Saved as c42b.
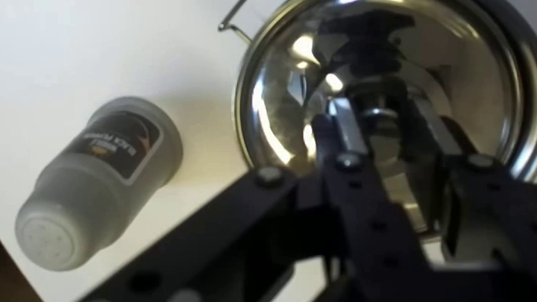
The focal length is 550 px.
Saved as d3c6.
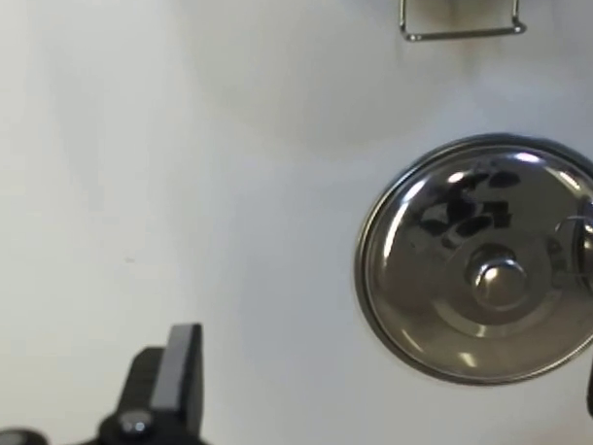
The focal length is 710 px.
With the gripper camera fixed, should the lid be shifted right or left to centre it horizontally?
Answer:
Left
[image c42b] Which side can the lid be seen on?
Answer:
Right
